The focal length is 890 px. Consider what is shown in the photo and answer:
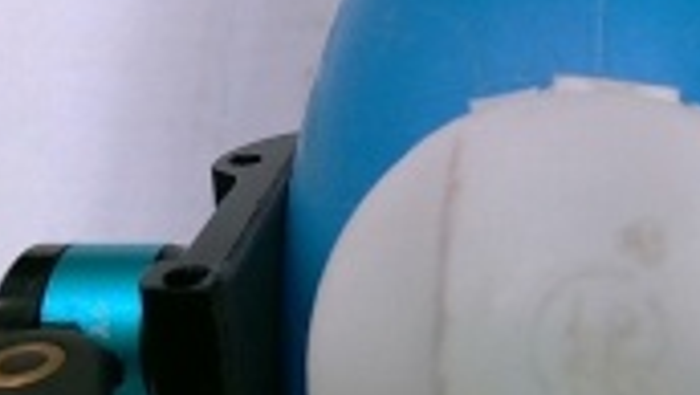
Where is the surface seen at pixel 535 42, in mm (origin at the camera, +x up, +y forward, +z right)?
(14, 77, 17)

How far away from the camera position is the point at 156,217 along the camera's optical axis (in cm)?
38.9

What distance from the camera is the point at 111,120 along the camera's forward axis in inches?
15.39

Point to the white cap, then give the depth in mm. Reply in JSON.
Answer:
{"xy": [608, 380], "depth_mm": 53}

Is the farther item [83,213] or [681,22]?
[83,213]

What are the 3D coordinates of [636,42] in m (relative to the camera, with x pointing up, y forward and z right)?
(0.014, 0.076, 0.026)

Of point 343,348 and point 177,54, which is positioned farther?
point 177,54

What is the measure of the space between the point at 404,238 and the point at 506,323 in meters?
0.01

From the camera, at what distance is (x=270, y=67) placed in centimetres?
38.3

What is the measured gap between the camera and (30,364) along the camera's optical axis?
77 millimetres

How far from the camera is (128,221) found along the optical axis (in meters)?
0.39

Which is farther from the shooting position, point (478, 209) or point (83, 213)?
point (83, 213)

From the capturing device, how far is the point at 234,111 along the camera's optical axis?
0.39 m

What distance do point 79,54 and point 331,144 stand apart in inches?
12.96

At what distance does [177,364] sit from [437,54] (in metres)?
0.04

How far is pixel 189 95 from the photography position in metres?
0.39

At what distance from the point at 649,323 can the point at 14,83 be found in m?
0.38

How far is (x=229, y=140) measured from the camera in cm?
38.4
